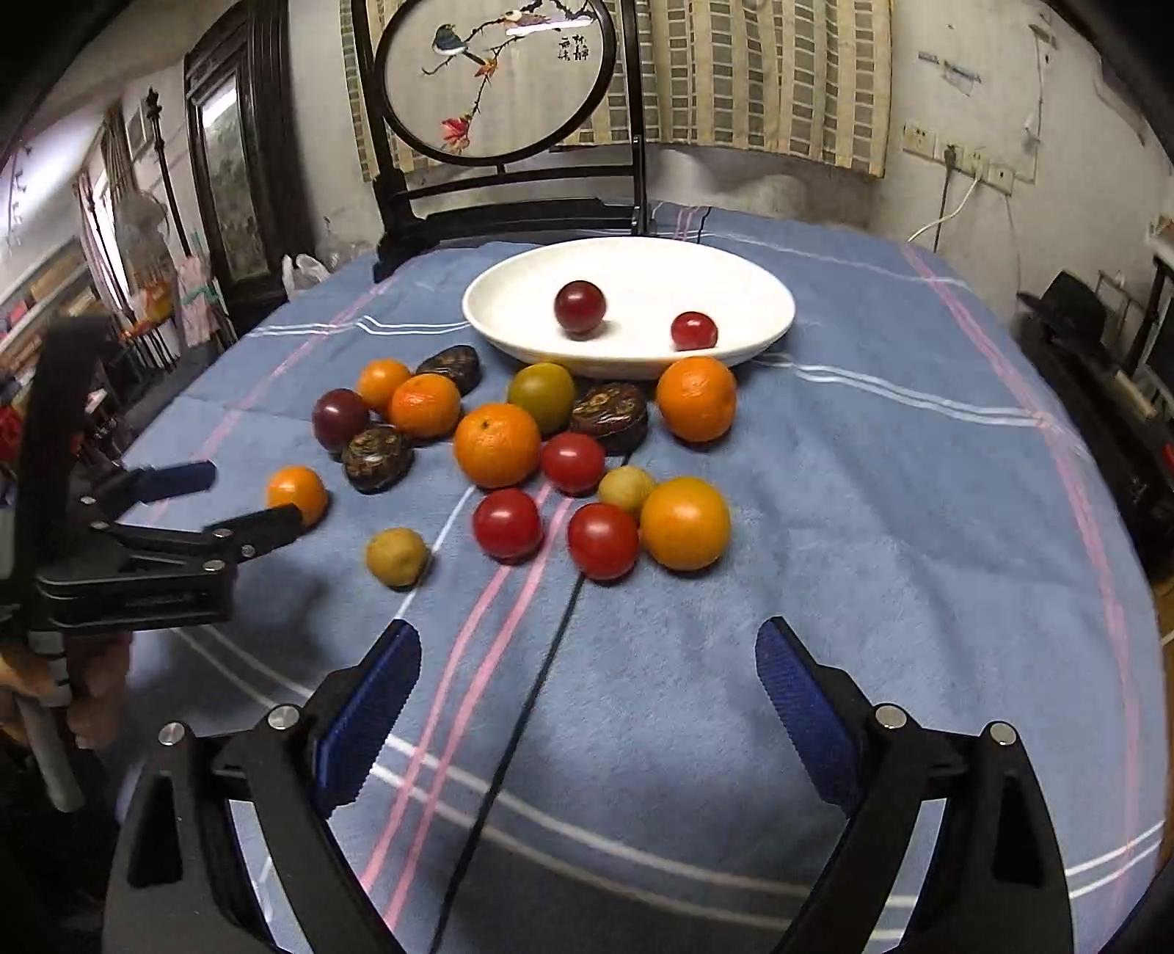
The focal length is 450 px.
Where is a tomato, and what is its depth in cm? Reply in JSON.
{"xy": [601, 534], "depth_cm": 17.6}
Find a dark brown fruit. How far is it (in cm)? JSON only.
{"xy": [376, 459], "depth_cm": 22.8}
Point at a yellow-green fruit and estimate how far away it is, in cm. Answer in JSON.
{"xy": [397, 555], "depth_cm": 17.9}
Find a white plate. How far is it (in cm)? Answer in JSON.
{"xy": [650, 279], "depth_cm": 38.7}
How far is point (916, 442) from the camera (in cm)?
22.7
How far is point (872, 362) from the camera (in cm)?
28.7
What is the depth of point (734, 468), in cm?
22.6
